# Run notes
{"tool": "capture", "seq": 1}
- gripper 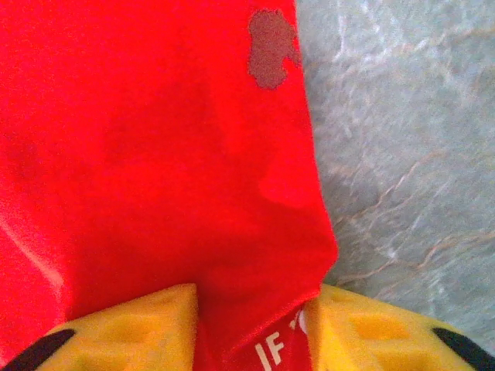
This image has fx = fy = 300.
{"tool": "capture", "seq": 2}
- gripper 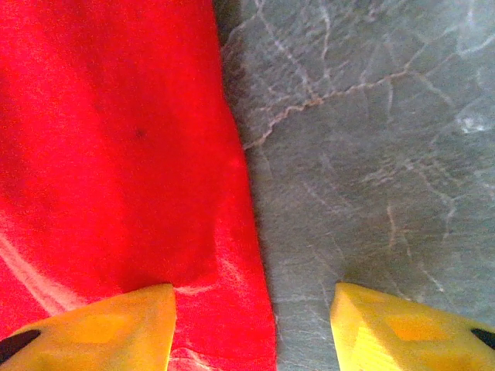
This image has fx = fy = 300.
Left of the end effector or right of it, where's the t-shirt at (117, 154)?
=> Left!
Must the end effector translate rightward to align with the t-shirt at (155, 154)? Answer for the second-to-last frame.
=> No.
